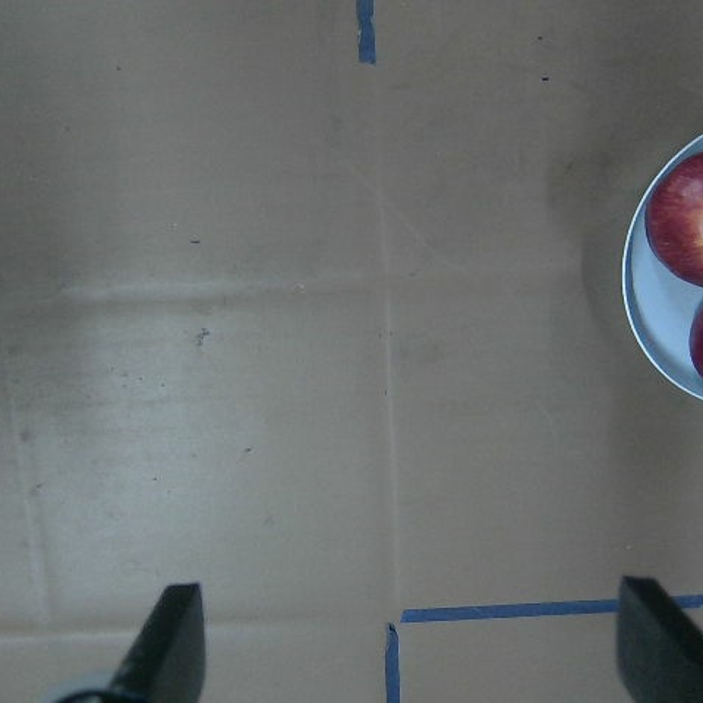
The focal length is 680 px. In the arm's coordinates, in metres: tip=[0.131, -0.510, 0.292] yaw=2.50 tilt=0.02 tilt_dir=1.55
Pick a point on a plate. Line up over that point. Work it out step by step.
Plate: at (661, 300)
Going straight down, the gripper lands at: (373, 389)
Error right in the picture ~ 0.184 m
Error up in the picture ~ 0.054 m
Picture right, in the arm's axes = (cos(yaw), sin(yaw)) = (cos(2.50), sin(2.50)) = (-0.801, 0.598)
Picture up, in the arm's axes = (-sin(yaw), cos(yaw)) = (-0.598, -0.801)
Move = error right * picture right + error up * picture up = 0.184 * (-0.801, 0.598) + 0.054 * (-0.598, -0.801) = (-0.180, 0.067) m
Goal = tip + move = (0.131, -0.510) + (-0.180, 0.067) = (-0.049, -0.443) m
Distance to move = sqrt((-0.180)**2 + 0.067**2) = 0.192 m
Lined up already (within 0.02 m)? 0.192 >= 0.02, so no
